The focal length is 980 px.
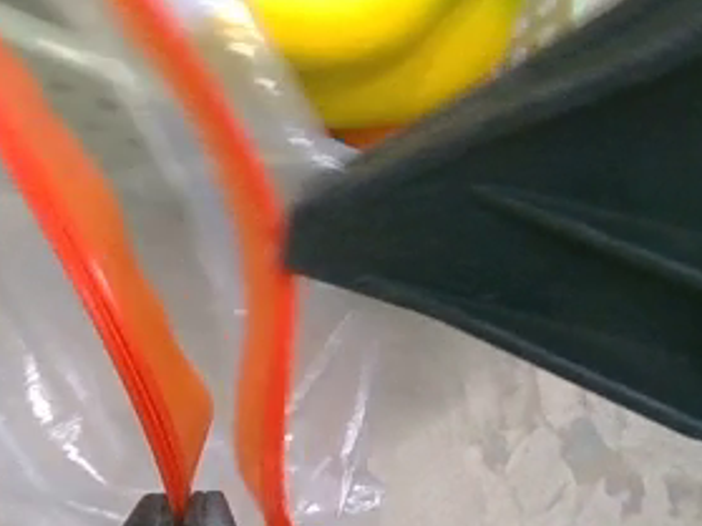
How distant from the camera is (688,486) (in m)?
0.438

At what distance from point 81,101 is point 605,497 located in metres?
0.269

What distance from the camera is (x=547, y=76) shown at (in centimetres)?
15.1

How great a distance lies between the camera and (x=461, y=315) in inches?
6.68

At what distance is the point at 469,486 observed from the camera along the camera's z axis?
380mm

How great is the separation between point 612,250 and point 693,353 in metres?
0.024

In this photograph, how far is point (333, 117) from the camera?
30.5 centimetres

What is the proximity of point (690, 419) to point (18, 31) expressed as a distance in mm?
192

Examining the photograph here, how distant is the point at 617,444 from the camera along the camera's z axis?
0.426 m

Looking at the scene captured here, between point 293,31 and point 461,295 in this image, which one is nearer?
point 461,295

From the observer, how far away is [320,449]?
1.154ft

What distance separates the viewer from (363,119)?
12.15 inches

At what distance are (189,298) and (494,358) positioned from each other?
0.447ft

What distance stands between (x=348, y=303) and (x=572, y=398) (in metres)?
0.110

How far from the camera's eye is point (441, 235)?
0.166 meters

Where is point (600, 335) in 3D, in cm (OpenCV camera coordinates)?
(4.1, 1.2, 16.8)

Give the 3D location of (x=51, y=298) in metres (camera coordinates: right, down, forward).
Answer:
(-0.097, 0.011, 0.311)

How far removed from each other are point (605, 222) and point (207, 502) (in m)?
0.075

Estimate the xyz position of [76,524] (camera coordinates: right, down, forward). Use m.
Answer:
(-0.086, 0.082, 0.297)
